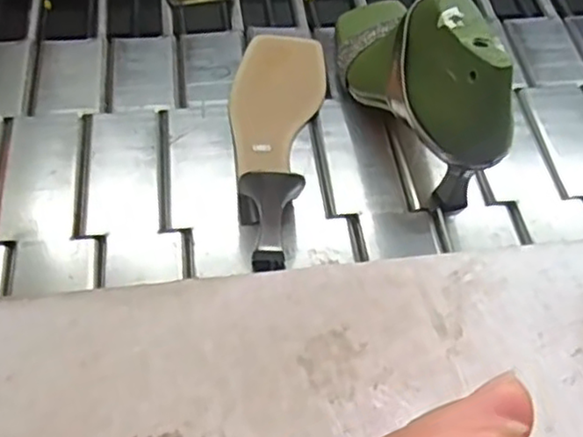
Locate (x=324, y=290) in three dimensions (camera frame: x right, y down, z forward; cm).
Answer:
(2.0, 4.4, 42.2)

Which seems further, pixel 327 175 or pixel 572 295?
pixel 327 175

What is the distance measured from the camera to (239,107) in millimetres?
578

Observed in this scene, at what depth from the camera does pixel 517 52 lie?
25.67 inches

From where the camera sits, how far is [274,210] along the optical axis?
0.481m

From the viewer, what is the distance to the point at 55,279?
1.557ft

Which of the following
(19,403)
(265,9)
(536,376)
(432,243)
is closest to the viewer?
(19,403)

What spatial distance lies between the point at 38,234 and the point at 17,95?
0.494 ft

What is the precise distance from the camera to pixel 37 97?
22.76 inches

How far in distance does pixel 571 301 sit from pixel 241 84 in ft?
1.057

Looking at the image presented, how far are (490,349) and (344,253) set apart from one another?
0.136 meters

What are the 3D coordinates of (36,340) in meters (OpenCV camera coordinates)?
(-0.148, 0.071, 0.391)

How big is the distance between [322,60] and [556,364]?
0.338 m

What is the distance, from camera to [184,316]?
40.6 cm

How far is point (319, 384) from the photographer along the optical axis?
0.387m

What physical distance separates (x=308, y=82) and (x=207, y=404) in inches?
12.74

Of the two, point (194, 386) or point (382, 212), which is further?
point (382, 212)

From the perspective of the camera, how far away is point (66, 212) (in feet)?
1.681

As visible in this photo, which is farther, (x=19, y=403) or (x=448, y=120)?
(x=448, y=120)

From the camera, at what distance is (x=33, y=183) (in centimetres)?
52.6

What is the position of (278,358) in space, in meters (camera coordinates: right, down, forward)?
(-0.007, 0.081, 0.392)

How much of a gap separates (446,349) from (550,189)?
0.219m

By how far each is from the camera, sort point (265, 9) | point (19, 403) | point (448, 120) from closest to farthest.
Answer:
point (19, 403), point (448, 120), point (265, 9)
